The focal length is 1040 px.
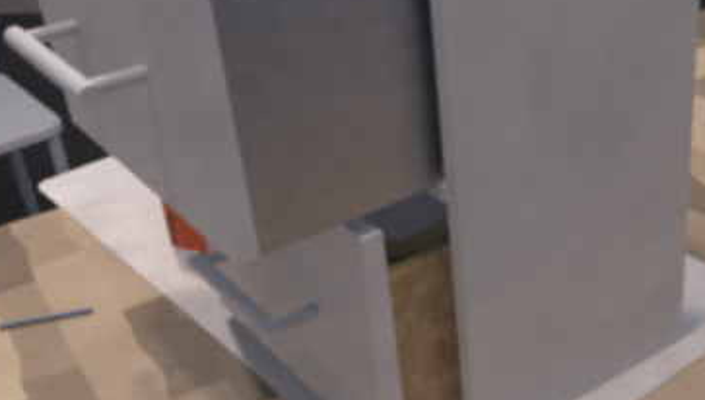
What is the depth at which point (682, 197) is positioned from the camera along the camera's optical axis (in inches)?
24.44

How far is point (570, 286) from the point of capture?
0.593 m

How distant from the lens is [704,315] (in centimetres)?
69.5

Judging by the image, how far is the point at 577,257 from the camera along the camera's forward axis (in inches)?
23.15

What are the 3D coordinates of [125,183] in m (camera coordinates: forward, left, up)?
(0.981, 0.208, 0.015)

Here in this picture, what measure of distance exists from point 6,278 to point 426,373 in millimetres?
423

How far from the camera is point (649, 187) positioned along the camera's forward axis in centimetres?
60.0

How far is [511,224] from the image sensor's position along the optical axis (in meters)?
0.549

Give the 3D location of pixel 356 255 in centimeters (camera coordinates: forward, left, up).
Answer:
(52.9, -0.2, -2.8)

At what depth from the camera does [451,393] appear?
23.43 inches

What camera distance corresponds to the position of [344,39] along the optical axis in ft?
1.552

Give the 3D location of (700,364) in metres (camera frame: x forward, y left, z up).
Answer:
(0.653, -0.223, -0.105)

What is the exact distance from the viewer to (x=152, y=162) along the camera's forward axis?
1.771 feet
